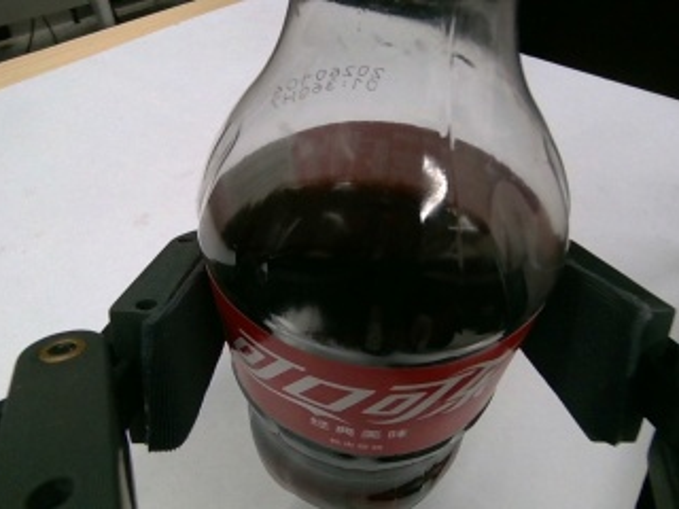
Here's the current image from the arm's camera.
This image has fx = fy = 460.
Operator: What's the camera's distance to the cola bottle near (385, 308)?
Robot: ~6.5 centimeters
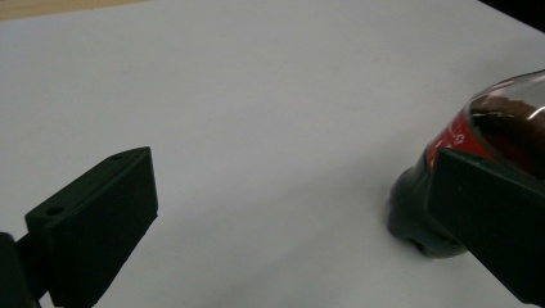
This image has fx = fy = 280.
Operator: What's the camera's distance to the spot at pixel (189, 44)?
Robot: ~31.5 centimeters
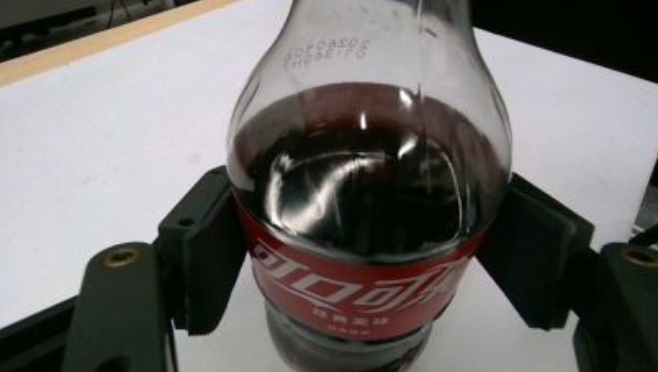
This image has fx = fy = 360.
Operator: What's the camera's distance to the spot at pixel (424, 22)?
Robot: ~6.1 centimeters
